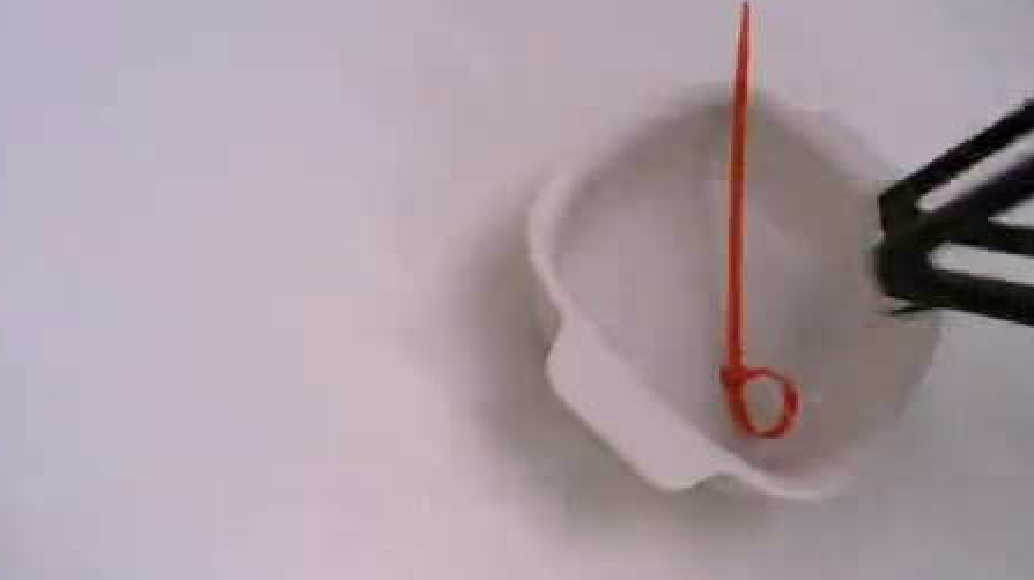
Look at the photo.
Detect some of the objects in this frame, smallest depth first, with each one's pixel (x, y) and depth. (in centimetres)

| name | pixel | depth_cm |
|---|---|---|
| red plastic stick | [736, 375] | 34.9 |
| white bowl | [628, 241] | 36.4 |

